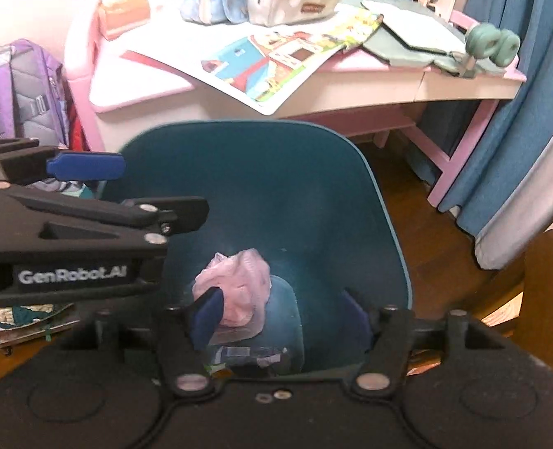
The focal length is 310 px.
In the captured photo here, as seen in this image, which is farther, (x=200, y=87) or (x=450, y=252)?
(x=450, y=252)

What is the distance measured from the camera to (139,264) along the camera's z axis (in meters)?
0.09

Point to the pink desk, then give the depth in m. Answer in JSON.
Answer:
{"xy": [331, 78], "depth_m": 0.424}

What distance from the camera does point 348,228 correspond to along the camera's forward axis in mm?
304

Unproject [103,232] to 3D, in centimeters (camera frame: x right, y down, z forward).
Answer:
(-5.2, 0.2, 8.3)

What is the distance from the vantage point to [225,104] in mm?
388

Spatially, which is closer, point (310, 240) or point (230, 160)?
point (230, 160)

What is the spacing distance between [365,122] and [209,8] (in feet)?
3.30

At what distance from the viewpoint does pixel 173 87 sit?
0.33 meters

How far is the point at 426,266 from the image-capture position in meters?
1.08

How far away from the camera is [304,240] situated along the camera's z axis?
396mm

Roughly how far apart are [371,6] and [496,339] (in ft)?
2.14

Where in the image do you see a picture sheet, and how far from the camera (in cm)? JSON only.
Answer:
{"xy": [273, 61], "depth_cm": 33.2}

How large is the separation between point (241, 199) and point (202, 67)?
16.6 centimetres

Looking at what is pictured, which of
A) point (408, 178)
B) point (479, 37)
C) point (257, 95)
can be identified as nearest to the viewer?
point (257, 95)

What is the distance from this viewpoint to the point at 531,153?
77.1cm

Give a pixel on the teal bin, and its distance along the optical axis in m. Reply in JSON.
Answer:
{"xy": [257, 197], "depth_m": 0.362}

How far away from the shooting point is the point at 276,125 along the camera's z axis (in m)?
0.29

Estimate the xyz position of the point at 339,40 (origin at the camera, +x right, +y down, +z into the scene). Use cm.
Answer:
(9.1, -27.4, 39.2)

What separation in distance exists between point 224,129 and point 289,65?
0.415 feet
